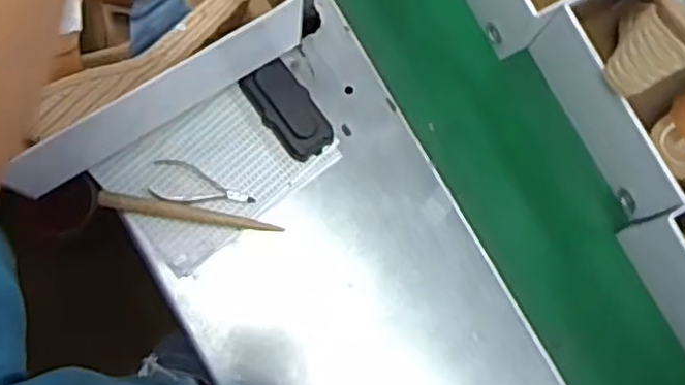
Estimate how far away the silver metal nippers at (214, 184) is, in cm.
68.2
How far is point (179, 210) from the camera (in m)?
0.67
